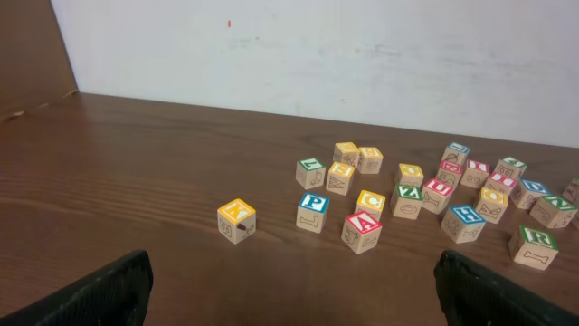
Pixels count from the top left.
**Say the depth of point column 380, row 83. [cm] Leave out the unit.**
56.8

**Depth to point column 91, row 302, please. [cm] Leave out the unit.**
6.8

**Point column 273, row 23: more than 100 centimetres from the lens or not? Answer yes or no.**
No.

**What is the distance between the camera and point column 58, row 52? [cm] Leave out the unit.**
58.5

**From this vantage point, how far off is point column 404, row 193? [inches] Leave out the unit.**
14.2

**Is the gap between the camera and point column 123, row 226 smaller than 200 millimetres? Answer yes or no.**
No.

